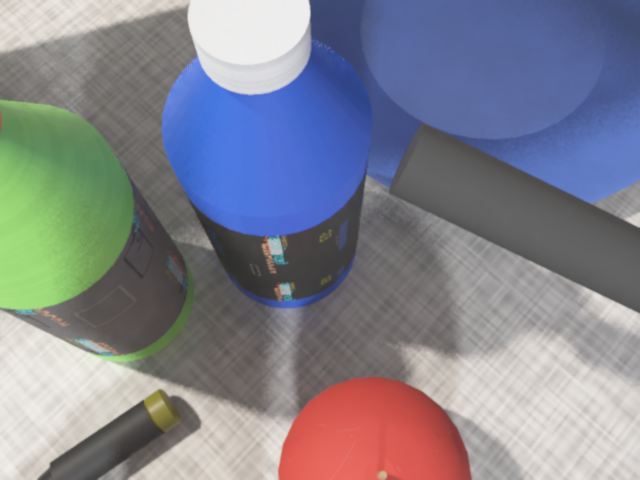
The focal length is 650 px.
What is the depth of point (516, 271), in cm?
31.3
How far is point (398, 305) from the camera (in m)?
0.31
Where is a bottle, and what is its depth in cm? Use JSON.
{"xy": [271, 148], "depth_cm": 18.2}
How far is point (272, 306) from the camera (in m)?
0.31
